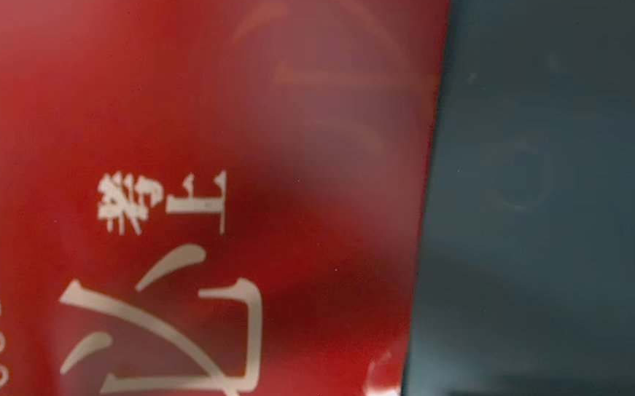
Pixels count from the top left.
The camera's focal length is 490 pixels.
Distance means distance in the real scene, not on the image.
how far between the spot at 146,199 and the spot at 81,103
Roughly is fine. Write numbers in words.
two centimetres
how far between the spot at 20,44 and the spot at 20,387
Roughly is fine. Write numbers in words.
five centimetres
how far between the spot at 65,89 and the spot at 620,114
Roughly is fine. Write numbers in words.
eight centimetres
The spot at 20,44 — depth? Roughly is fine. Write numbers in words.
six centimetres
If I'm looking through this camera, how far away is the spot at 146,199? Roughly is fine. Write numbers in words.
eight centimetres
